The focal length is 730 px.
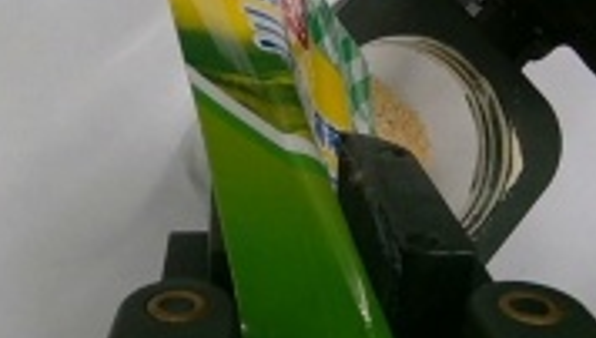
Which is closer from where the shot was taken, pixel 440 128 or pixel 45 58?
pixel 440 128

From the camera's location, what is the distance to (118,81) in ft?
0.792

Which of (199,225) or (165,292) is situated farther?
(199,225)

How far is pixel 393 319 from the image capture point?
86mm

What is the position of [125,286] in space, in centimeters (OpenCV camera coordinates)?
(-5.9, 4.0, 24.4)

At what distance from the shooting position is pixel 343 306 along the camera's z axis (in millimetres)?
85

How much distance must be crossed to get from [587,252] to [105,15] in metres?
0.211

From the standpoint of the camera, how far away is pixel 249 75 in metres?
0.095

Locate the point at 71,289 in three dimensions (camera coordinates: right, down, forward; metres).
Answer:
(-0.076, 0.041, 0.238)

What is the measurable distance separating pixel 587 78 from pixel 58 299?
221mm

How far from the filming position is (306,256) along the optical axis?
87 mm

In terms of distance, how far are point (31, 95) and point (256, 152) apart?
6.49 inches

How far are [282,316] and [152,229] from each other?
169mm

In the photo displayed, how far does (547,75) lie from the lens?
296mm

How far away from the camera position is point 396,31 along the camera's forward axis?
185mm

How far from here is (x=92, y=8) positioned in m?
0.238

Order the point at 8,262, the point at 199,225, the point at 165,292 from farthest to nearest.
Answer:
the point at 199,225 > the point at 8,262 > the point at 165,292

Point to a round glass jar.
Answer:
(436, 125)
